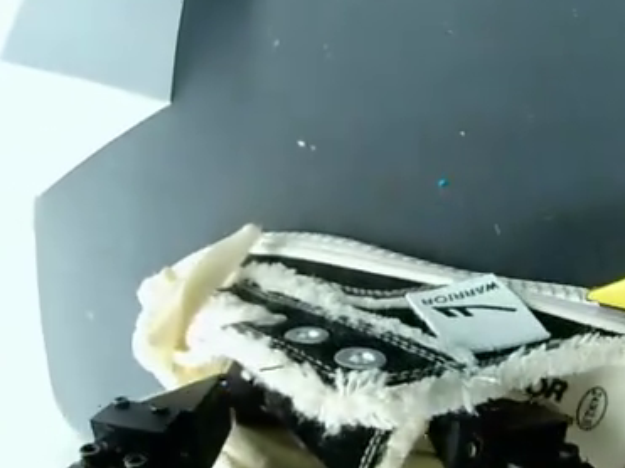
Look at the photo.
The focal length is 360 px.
Tell me: the tongue at 359,406 or point 256,122, which is nearer the camera?
The tongue at 359,406 is closer.
Estimate depth: point 482,78.
It's 136 millimeters away.
Which is nearest the camera out of point 86,287 and point 336,233?
Should be point 336,233.
Which lies at the greater depth: point 277,90 or point 349,458?
Point 277,90 is further away.
What's the camera's distance to point 305,78?
It's about 183 millimeters away.
how far away is point 305,78 from the tongue at 359,406
Somewhere around 173 millimeters.
Judging from the image, how far is point 277,90 from point 336,233?
They're about 91 millimeters apart.
